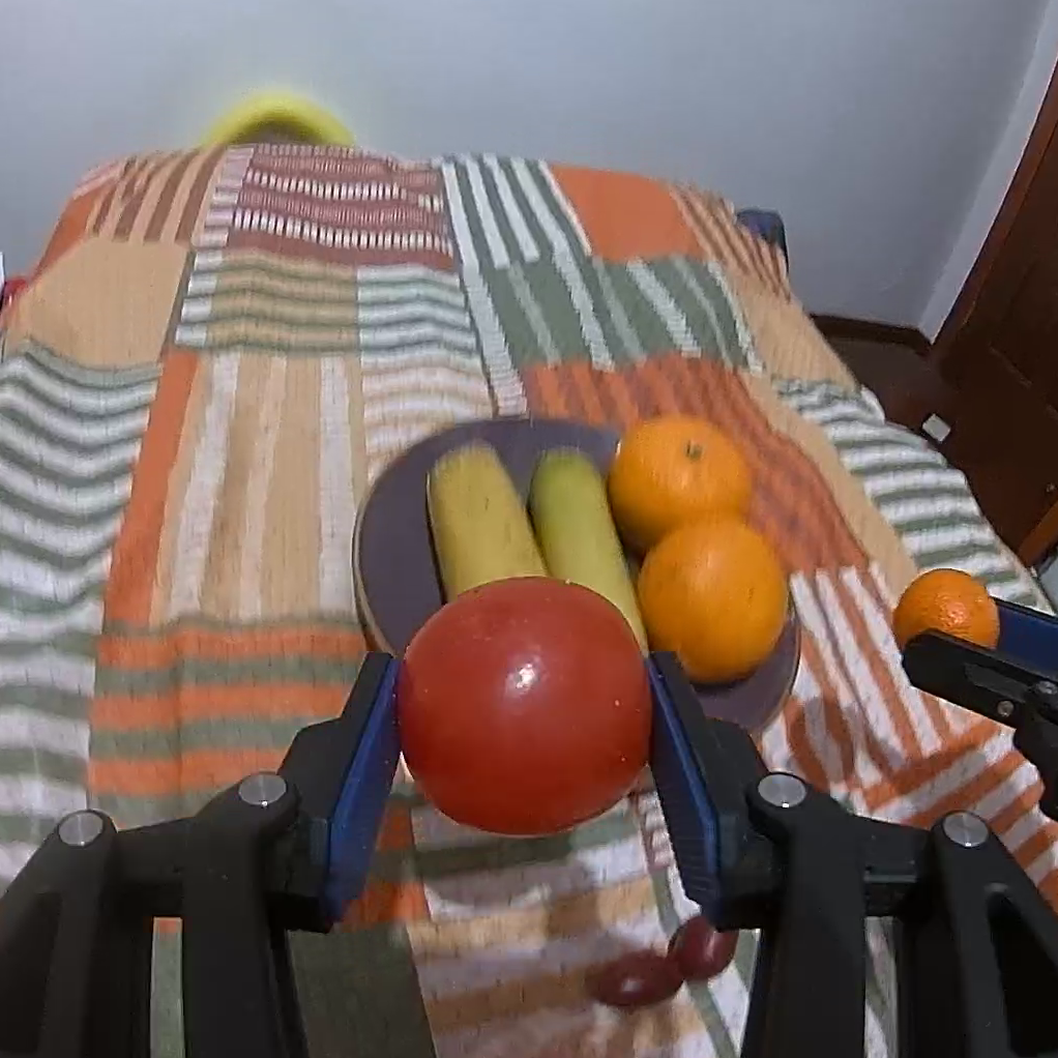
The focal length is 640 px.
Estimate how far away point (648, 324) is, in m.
0.43
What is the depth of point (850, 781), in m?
0.23
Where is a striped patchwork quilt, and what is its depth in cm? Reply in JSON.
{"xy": [78, 584], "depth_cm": 21.0}
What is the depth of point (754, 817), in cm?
7.2
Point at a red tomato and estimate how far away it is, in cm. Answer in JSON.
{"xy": [521, 687], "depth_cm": 9.5}
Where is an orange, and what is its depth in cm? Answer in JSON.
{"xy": [710, 589], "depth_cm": 22.1}
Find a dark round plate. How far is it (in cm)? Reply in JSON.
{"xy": [400, 593], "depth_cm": 22.7}
